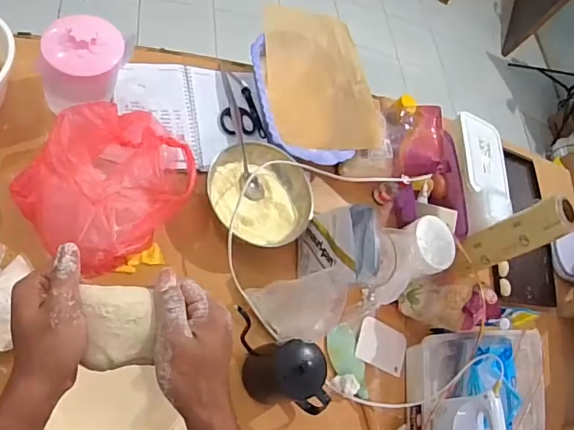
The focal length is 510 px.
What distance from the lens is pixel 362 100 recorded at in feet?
3.027

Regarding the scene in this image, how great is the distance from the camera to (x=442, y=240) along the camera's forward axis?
32.04 inches

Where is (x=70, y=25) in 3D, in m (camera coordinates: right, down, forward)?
(-0.285, -0.280, 0.645)

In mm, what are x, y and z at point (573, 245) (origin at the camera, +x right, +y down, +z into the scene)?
(789, 45, 1211)

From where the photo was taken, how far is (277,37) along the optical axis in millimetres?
913

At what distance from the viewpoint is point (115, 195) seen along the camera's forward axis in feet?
2.137

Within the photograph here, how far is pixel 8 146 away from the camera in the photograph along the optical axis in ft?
2.289

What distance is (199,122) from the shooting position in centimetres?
84.6

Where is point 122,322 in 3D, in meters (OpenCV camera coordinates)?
(-0.127, 0.084, 0.374)

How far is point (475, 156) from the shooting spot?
1.010m

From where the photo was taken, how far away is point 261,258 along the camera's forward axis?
0.804m

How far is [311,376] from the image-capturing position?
656mm

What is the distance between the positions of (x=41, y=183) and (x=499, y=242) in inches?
29.80

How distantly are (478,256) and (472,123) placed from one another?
301mm
